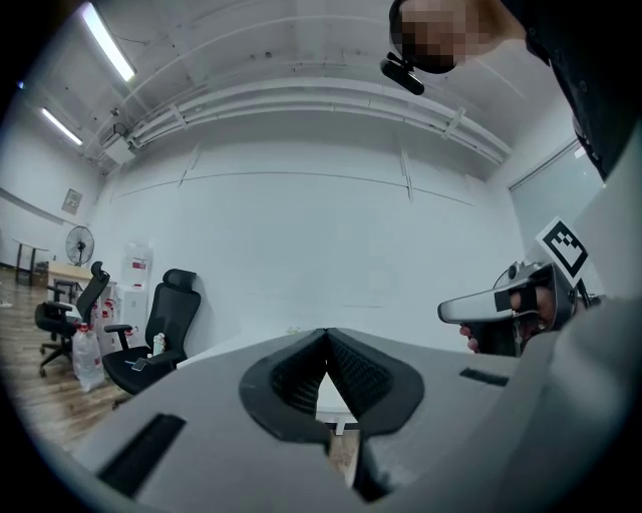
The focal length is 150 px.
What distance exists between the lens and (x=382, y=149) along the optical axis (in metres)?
1.42

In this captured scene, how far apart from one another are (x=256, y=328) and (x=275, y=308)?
0.719 ft

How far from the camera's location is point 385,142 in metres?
1.45

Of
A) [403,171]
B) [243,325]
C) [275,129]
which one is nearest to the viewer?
[243,325]

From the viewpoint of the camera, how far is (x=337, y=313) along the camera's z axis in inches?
41.28

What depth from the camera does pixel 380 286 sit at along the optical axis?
3.581 feet

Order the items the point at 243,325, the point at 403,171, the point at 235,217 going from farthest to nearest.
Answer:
the point at 403,171 → the point at 235,217 → the point at 243,325

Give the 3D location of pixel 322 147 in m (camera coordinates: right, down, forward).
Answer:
(0.004, -1.128, 1.405)

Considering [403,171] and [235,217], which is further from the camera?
[403,171]

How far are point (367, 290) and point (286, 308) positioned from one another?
0.61 meters

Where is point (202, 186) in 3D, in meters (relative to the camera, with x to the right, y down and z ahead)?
(-1.299, -0.732, 1.306)

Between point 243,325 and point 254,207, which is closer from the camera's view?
point 243,325

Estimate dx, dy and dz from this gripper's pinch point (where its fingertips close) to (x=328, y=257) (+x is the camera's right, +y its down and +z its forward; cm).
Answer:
(4.0, -3.3, 103.1)

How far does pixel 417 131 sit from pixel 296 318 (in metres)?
2.68

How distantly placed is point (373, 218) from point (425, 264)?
0.59m

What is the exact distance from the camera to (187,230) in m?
1.19

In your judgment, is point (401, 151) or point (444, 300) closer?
point (444, 300)

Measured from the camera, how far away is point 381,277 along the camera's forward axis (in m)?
1.11

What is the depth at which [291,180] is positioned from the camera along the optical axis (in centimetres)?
129.9

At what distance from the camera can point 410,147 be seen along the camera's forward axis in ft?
4.73

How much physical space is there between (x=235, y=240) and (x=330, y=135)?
4.965 feet

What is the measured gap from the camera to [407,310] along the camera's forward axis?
1.05 meters

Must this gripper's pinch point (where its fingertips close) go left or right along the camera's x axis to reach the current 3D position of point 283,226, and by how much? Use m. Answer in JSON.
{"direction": "left", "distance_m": 0.323}

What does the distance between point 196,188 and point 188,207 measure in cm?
23.9

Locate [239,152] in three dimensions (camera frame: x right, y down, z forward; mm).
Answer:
(-942, -1157, 1404)

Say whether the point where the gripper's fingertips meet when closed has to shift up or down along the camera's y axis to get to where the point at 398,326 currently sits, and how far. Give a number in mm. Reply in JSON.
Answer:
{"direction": "down", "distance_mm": 497}

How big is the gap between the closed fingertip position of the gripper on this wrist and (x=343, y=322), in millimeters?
1033
